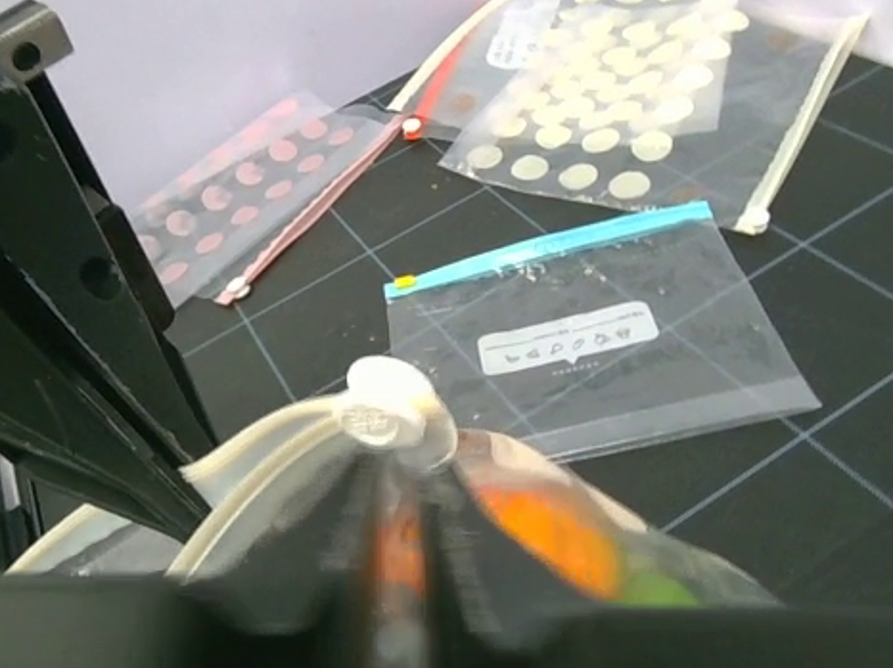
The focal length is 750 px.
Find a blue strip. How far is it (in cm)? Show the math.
Location: (648, 222)
Endpoints: (385, 288), (708, 208)
Size in pixels = sqrt((708 - 385)^2 + (288 - 208)^2) = 333 px
True size: about 22.8 cm
Distance = focal length * true size / size in pixels = 750 * 22.8 / 333 = 51.4 cm
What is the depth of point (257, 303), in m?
0.570
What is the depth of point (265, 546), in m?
0.095
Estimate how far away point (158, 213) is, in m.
0.662
